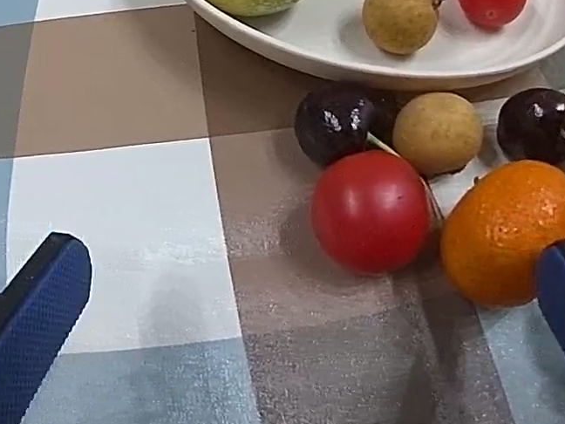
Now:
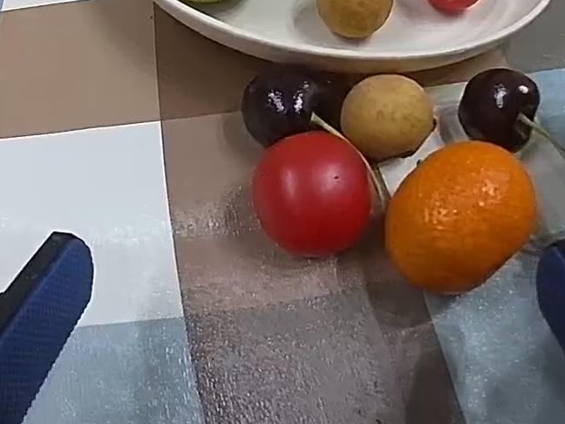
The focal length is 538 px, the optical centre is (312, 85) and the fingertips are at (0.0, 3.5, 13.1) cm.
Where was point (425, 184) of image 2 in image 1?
[487, 202]
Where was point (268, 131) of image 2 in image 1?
[324, 149]
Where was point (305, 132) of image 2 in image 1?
[363, 151]
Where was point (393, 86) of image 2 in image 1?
[447, 105]
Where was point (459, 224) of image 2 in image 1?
[518, 242]
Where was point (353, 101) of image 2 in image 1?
[407, 119]
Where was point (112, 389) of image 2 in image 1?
[169, 410]
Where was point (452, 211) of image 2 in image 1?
[513, 229]
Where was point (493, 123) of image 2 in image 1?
[539, 142]
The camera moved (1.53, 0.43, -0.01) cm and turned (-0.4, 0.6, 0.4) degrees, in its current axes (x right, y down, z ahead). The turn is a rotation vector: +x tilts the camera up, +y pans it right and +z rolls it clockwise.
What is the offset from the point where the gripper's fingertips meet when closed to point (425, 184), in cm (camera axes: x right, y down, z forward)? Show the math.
Match in image 1: (487, 202)
Lens distortion: too large to triangulate
Depth: about 13.2 cm
Right of the camera = (x - centre x) * depth / focal length = (425 - 312) * 13.2 / 538 = 2.8 cm
Down from the camera = (y - centre y) * depth / focal length = (184 - 85) * 13.2 / 538 = 2.4 cm
From the fingertips = (right, down, depth) - fingertips = (2.8, 2.4, 13.2) - (0.0, 3.5, 13.1) = (2.8, -1.1, 0.1) cm
Between the fingers? maybe
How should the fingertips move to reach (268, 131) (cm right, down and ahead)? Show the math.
Match in image 1: (324, 149)
Lens distortion: small
Corrected for the turn = (324, 149) rotated by (0.4, -0.6, -0.4) degrees = (319, 145)
Parallax in x = 319 - 268 = 51 px
Pixels from centre = 319 - 312 = 7 px
Depth = (focal length * move right - pixels from centre * move ahead) / parallax = (538 * 1.53 - 7 * (-0.01)) / 51 = (823.14 - (-0.07)) / 51 = 823.21 / 51 = 16.1 cm
Right of the camera = (x - centre x) * depth / focal length = (268 - 312) * 16.1 / 538 = -1.3 cm
Down from the camera = (y - centre y) * depth / focal length = (131 - 85) * 16.1 / 538 = 1.4 cm
From the fingertips = (right, down, depth) - fingertips = (-1.3, 1.4, 16.1) - (0.0, 3.5, 13.1) = (-1.3, -2.1, 3.0) cm
Between the fingers? no
